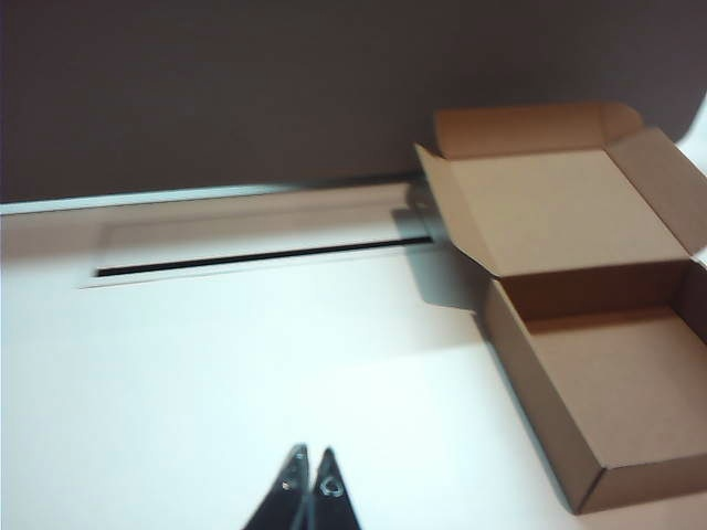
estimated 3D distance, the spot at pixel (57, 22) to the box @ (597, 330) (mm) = 599
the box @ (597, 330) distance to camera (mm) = 485
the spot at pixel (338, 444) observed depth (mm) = 388
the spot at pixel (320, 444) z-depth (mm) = 388
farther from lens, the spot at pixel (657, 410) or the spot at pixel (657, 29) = spot at pixel (657, 29)
